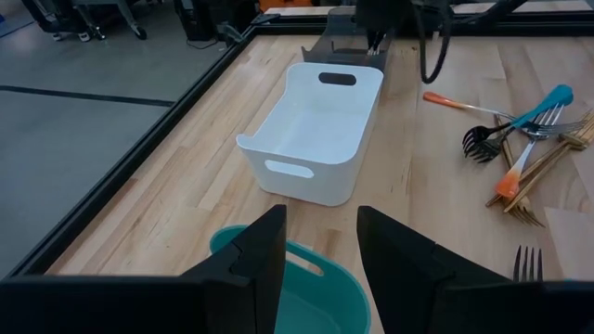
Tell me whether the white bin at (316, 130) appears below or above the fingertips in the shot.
Above.
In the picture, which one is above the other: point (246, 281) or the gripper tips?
The gripper tips.
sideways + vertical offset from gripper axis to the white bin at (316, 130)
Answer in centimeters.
Right 1.4 centimetres / down 4.4 centimetres.
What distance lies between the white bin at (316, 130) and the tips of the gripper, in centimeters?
35.9 centimetres.
